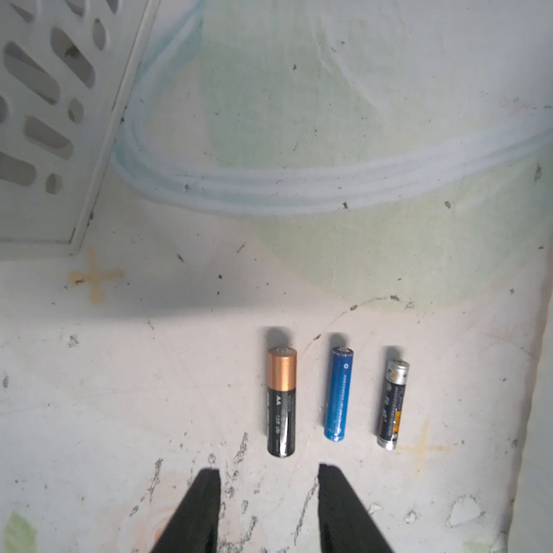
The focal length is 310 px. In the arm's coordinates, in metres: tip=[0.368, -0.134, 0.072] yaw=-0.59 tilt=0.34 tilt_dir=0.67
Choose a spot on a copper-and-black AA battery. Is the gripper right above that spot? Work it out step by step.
Copper-and-black AA battery: pixel (283, 355)
Spot straight below the gripper: (257, 380)
Gap right in the picture ≈ 0.012 m
Gap up in the picture ≈ 0.015 m
Picture right, in the arm's axes = (cos(yaw), sin(yaw)) = (cos(-0.59), sin(-0.59)) = (0.831, -0.556)
Picture up, in the arm's axes = (-sin(yaw), cos(yaw)) = (0.556, 0.831)
Move = gap right * picture right + gap up * picture up = 0.012 * (0.831, -0.556) + 0.015 * (0.556, 0.831) = (0.018, 0.006) m
Target = tip + move = (0.368, -0.134) + (0.018, 0.006) = (0.386, -0.128) m
Length of the move = sqrt(0.018^2 + 0.006^2) = 0.019 m
Lined up (within 0.02 m)? 0.019 < 0.02, so yes
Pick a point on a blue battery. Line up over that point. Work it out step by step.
Blue battery: pixel (341, 354)
Spot straight below the gripper: (257, 380)
Gap right in the picture ≈ 0.040 m
Gap up in the picture ≈ 0.014 m
Picture right, in the arm's axes = (cos(yaw), sin(yaw)) = (cos(-0.59), sin(-0.59)) = (0.831, -0.556)
Picture up, in the arm's axes = (-sin(yaw), cos(yaw)) = (0.556, 0.831)
Move = gap right * picture right + gap up * picture up = 0.040 * (0.831, -0.556) + 0.014 * (0.556, 0.831) = (0.041, -0.011) m
Target = tip + move = (0.368, -0.134) + (0.041, -0.011) = (0.409, -0.145) m
Length of the move = sqrt(0.041^2 + (-0.011)^2) = 0.042 m
Lined up already (within 0.02 m)? 0.042 >= 0.02, so no
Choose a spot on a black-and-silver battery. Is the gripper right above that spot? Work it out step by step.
Black-and-silver battery: pixel (396, 367)
Spot straight below the gripper: (257, 380)
Gap right in the picture ≈ 0.068 m
Gap up in the picture ≈ 0.007 m
Picture right, in the arm's axes = (cos(yaw), sin(yaw)) = (cos(-0.59), sin(-0.59)) = (0.831, -0.556)
Picture up, in the arm's axes = (-sin(yaw), cos(yaw)) = (0.556, 0.831)
Move = gap right * picture right + gap up * picture up = 0.068 * (0.831, -0.556) + 0.007 * (0.556, 0.831) = (0.060, -0.032) m
Target = tip + move = (0.368, -0.134) + (0.060, -0.032) = (0.428, -0.166) m
Length of the move = sqrt(0.060^2 + (-0.032)^2) = 0.068 m
Lined up (within 0.02 m)? 0.068 >= 0.02, so no
